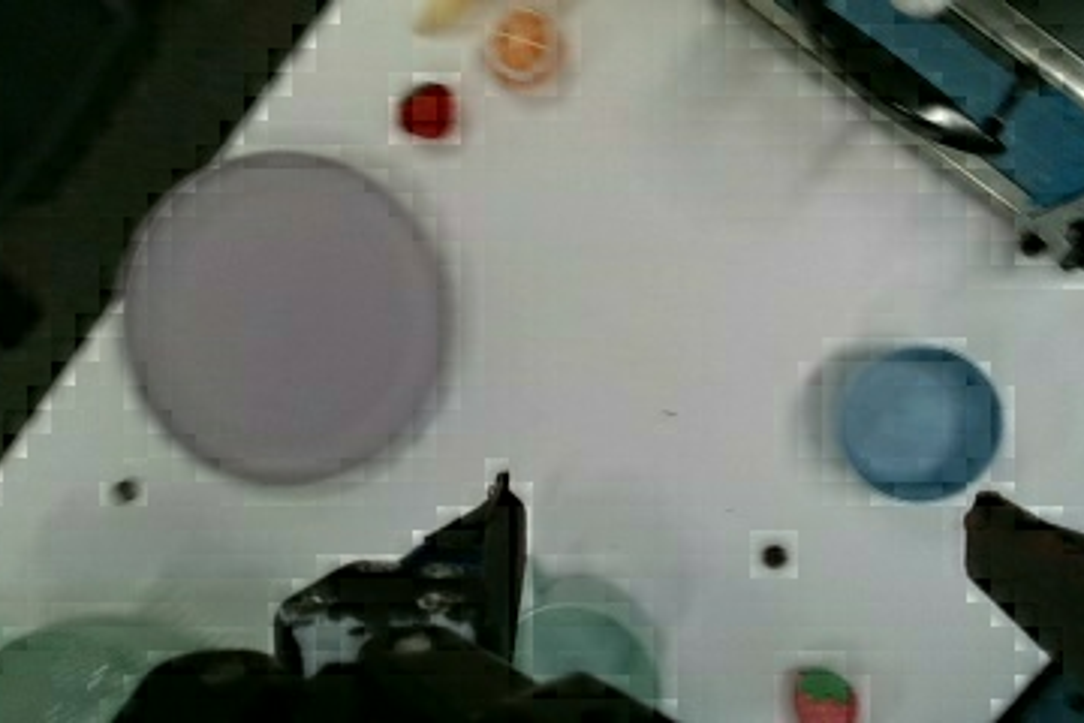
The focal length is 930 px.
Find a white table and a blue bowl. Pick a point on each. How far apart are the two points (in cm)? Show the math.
White table: pixel (660, 272), depth ≈ 60.6 cm
Blue bowl: pixel (916, 420), depth ≈ 59.9 cm
Gap across the image ≈ 18.9 cm
Depth gap = 60.6 - 59.9 = 0.7 cm
Total distance = sqrt(gap across the image^2 + depth gap^2) = sqrt(18.9^2 + 0.7^2) = 18.9 cm
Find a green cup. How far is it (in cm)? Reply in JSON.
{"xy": [585, 634], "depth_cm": 59.1}
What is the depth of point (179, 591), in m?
0.574
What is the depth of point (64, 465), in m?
0.571
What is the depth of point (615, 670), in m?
0.592
